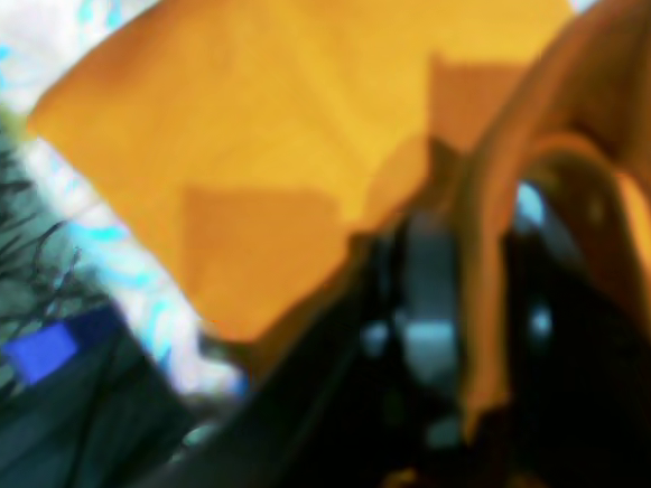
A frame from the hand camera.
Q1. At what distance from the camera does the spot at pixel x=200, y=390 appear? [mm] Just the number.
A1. 213

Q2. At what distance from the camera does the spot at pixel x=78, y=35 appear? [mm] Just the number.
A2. 198

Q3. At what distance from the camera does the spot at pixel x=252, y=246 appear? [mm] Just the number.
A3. 186

